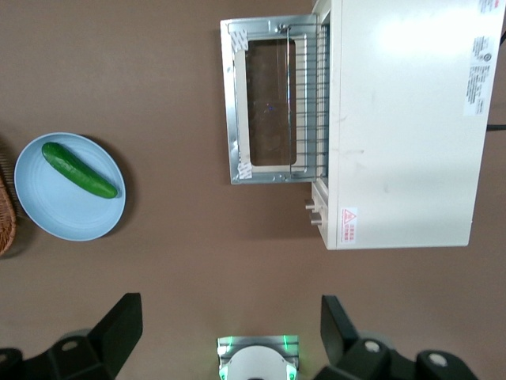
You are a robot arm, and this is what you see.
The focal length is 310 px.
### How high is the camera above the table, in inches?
roughly 24.0 inches

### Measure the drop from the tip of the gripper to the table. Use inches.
roughly 18.7 inches

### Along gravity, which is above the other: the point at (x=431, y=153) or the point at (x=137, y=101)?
the point at (x=431, y=153)

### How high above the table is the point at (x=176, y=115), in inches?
roughly 0.0 inches

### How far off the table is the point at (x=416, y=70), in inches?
roughly 8.3 inches

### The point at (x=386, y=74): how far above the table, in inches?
roughly 8.3 inches

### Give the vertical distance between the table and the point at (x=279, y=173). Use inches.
roughly 1.3 inches

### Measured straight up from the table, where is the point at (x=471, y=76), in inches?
roughly 8.3 inches

